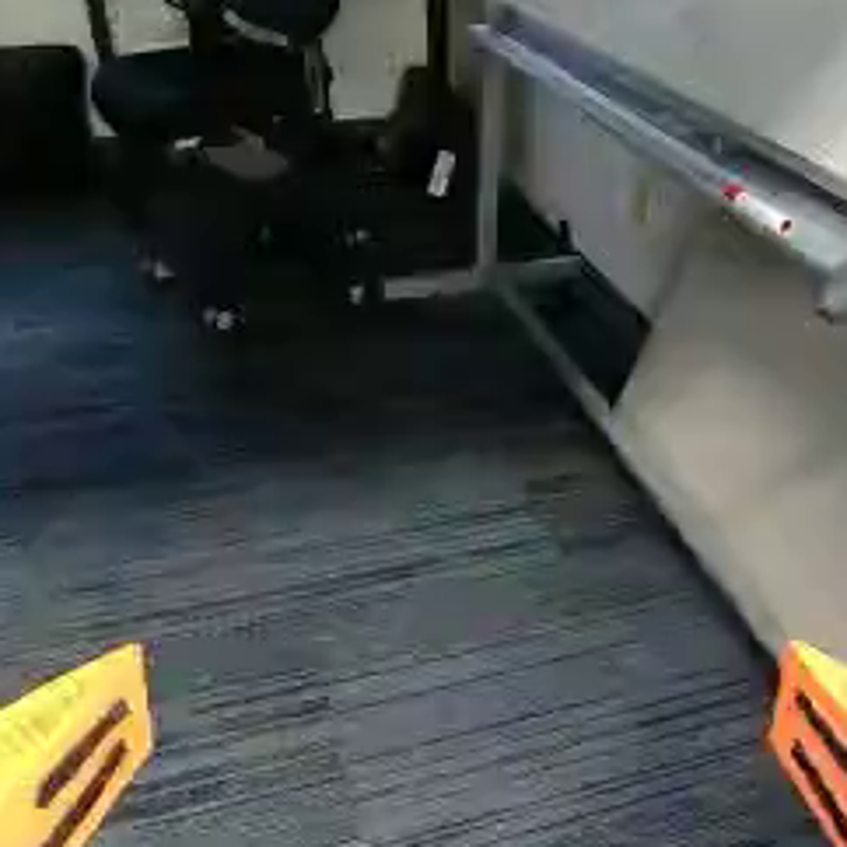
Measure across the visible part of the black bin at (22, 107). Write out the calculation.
Actual size ≈ 43.6 cm
Endpoints: (22, 47), (22, 190)
Size in pixels = 190 - 47 = 143 px
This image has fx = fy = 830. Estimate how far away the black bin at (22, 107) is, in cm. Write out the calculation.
Depth = focal length × actual size / size in pixels = 830 × 43.6 / 143 = 253.1 cm
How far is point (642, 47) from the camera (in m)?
1.249
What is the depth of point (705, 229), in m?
1.436
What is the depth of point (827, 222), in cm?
90.7
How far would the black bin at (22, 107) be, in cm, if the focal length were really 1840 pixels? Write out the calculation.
Depth = focal length × actual size / size in pixels = 1840 × 43.6 / 143 = 561.0 cm
